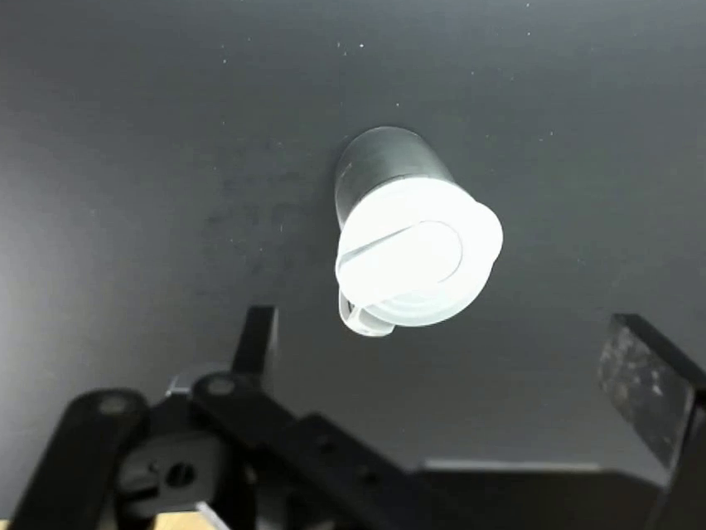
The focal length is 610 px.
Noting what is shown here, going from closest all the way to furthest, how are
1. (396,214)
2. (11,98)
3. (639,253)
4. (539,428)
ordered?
1. (396,214)
2. (11,98)
3. (639,253)
4. (539,428)

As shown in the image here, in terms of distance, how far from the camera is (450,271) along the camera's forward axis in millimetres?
358

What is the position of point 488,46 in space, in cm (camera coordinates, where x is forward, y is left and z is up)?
(53.5, -11.7, 19.1)

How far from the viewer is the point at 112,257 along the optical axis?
1.931 ft

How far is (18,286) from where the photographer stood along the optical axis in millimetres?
596

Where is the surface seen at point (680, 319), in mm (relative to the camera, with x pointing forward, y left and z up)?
(621, -326, -55)

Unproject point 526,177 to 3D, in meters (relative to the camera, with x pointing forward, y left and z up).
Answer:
(0.572, -0.161, 0.081)

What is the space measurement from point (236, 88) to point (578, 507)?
1.669 feet

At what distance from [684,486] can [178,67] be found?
1.745ft

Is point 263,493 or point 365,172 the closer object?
point 263,493

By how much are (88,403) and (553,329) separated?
0.575 meters

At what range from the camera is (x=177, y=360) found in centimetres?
62.7

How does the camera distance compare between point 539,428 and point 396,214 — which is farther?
point 539,428

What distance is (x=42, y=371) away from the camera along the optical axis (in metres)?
0.628

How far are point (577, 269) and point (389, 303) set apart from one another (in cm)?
31.0

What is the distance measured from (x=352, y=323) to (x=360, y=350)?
0.195 m

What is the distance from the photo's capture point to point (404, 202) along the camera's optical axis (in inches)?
13.13

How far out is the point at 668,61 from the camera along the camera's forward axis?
543 mm

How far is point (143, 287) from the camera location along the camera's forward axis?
0.600 metres

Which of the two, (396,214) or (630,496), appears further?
(396,214)

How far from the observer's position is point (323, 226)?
583 mm

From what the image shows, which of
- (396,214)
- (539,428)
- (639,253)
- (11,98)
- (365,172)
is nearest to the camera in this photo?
(396,214)

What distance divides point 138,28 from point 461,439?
51.7 cm
